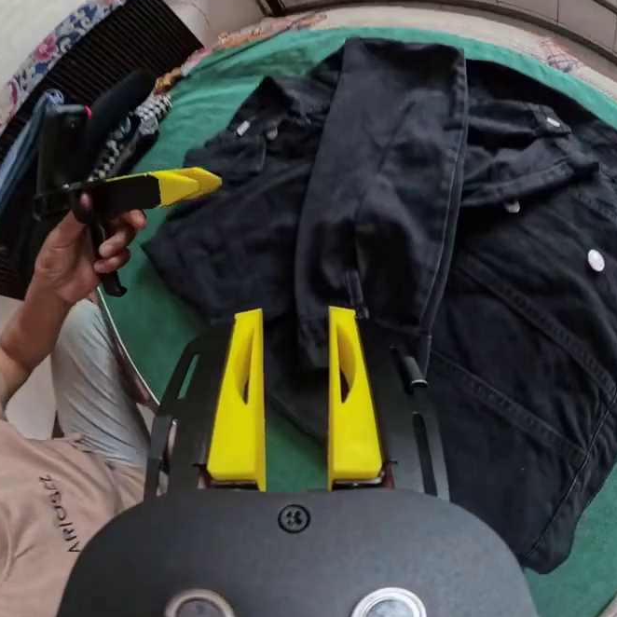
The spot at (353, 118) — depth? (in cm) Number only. 43.0
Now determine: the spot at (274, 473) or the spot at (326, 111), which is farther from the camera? spot at (326, 111)
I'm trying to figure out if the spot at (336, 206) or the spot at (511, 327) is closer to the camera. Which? spot at (511, 327)
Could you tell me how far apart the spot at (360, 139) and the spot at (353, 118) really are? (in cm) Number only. 6.5
